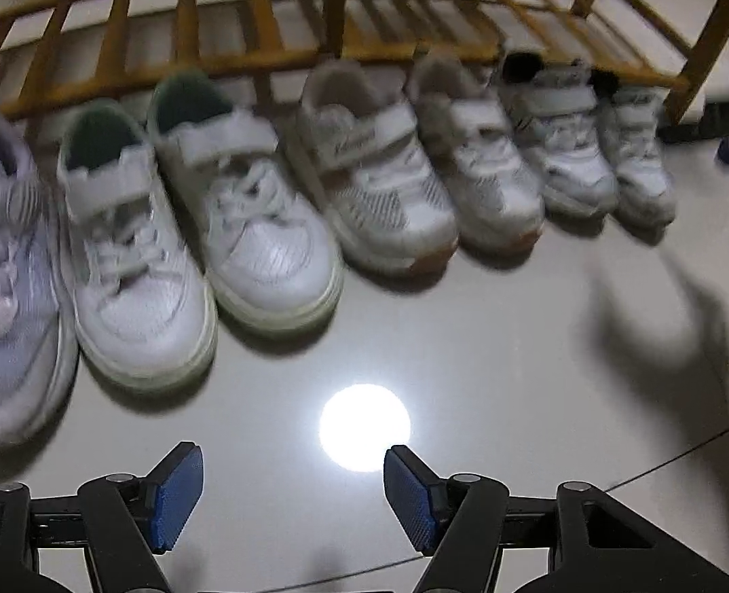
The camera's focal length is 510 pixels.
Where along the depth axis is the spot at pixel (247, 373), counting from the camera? 27.0cm
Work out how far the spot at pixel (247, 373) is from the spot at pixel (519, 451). 15.9cm
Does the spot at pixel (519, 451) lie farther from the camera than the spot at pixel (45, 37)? no
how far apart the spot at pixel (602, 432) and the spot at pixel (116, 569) 28.8cm
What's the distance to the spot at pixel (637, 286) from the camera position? 34.3cm
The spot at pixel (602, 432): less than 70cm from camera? yes
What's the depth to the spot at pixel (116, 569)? 6.1cm
